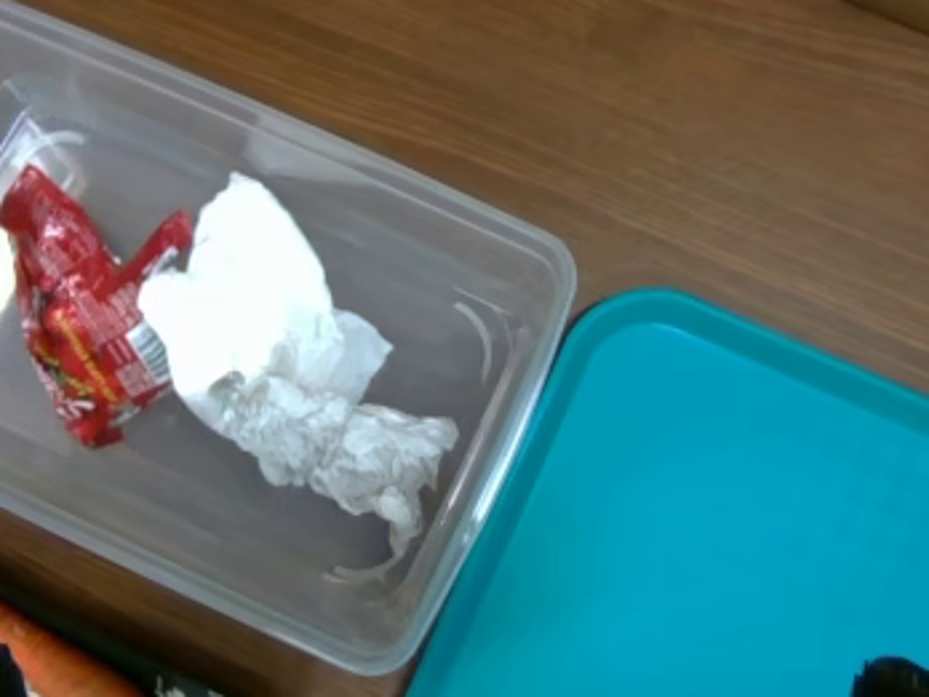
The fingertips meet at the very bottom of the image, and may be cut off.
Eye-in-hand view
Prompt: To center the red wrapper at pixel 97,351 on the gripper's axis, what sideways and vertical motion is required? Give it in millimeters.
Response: 163 mm left, 93 mm down.

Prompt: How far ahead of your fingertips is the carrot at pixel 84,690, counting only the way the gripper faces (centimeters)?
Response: 22.4 cm.

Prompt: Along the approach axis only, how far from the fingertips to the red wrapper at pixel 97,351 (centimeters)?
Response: 30.3 cm.

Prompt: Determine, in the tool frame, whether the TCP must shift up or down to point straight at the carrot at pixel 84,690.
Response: Down.

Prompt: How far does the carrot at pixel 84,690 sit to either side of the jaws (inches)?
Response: 6.5 in left.

